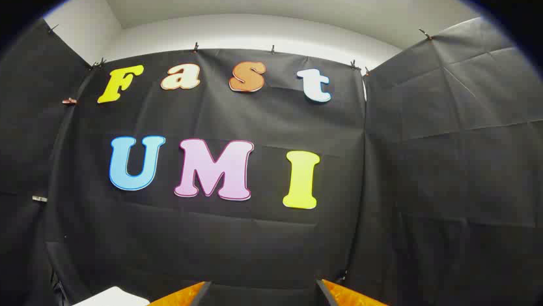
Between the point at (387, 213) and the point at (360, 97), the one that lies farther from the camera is the point at (360, 97).
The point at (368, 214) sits 933 mm from the camera.
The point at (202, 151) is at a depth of 1026 mm.
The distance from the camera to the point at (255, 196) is 986 mm.
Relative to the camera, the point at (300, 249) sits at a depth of 927 mm.
